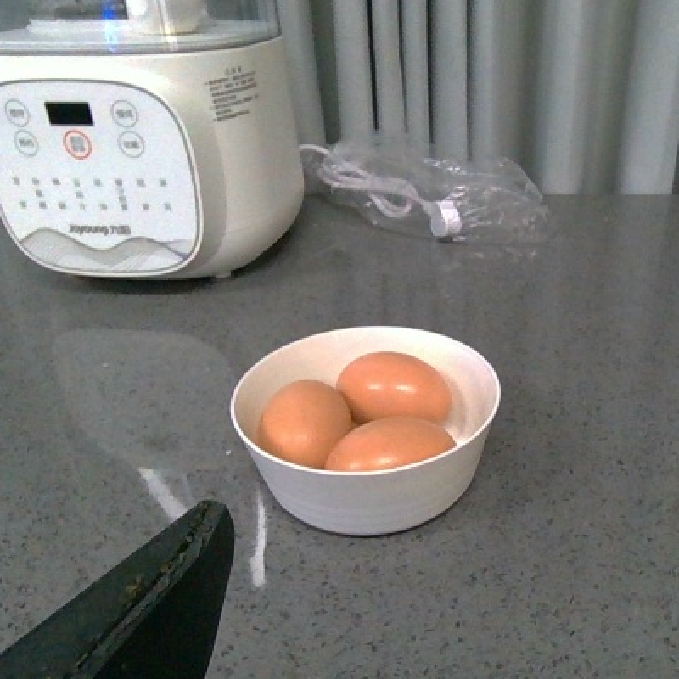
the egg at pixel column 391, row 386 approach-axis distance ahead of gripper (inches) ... 7.7
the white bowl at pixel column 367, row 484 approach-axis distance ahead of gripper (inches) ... 4.8
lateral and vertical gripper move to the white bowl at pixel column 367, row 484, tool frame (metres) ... left by 0.035, down by 0.096
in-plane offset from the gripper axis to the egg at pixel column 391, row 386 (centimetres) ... left by 3.1, down by 9.7
